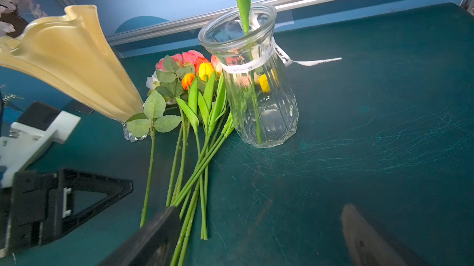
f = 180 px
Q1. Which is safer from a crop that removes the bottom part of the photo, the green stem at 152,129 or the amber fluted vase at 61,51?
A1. The amber fluted vase.

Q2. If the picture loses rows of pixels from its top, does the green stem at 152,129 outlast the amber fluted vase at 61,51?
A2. Yes.

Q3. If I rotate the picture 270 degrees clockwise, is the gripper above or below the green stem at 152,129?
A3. Above.

